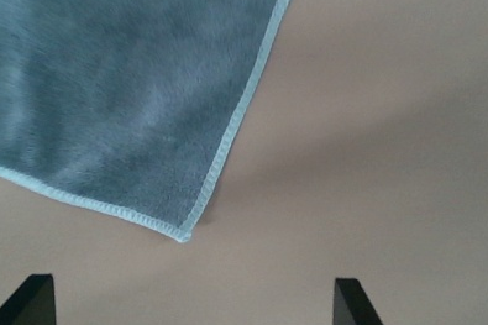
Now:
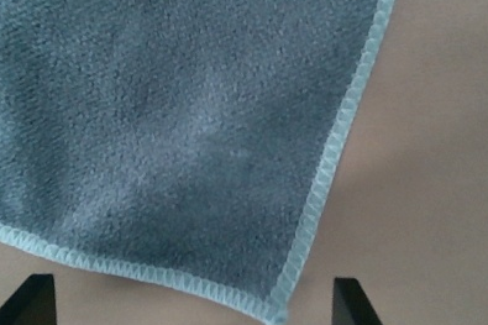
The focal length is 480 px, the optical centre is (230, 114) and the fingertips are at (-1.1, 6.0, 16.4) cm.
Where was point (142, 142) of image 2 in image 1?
[111, 128]
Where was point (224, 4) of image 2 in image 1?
[166, 49]
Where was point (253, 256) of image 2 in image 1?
[175, 202]
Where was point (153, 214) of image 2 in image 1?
[115, 172]
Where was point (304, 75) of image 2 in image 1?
[210, 96]
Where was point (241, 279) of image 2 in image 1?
[166, 216]
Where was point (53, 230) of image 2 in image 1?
[51, 178]
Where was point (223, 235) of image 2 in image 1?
[157, 188]
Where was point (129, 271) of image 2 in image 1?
[97, 206]
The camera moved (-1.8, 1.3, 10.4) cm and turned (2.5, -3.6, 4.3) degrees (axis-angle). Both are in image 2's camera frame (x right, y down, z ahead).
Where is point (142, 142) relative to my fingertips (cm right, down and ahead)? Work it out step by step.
Match in image 1: (111, 128)
Lens distortion: small, but the point shifts too little to triangulate reliably
Depth by eye ~ 15.8 cm
Right of the camera = (x - centre x) * depth / focal length = (142 - 230) * 15.8 / 480 = -2.9 cm
Down from the camera = (y - centre y) * depth / focal length = (142 - 114) * 15.8 / 480 = 0.9 cm
From the fingertips = (right, down, depth) - fingertips = (-2.9, 0.9, 15.8) - (-1.1, 6.0, 16.4) = (-1.8, -5.1, -0.6) cm
Between the fingers? no
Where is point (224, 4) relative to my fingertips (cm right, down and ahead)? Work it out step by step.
Match in image 1: (166, 49)
Lens distortion: small
Without the rotation = (166, 49) rotated by (-2.5, 3.6, -4.3) degrees = (193, 74)
Shift in y = 74 - 4 = 70 px
Pixels from centre = 74 - 114 = -40 px
Depth = (focal length * move down - pixels from centre * move ahead) / shift = (480 * 1.3 - (-40) * 10.4) / 70 = (624 - (-416)) / 70 = 1040 / 70 = 14.9 cm
Right of the camera = (x - centre x) * depth / focal length = (224 - 230) * 14.9 / 480 = -0.2 cm
Down from the camera = (y - centre y) * depth / focal length = (4 - 114) * 14.9 / 480 = -3.4 cm
From the fingertips = (right, down, depth) - fingertips = (-0.2, -3.4, 14.9) - (-1.1, 6.0, 16.4) = (0.9, -9.4, -1.5) cm
Between the fingers? no
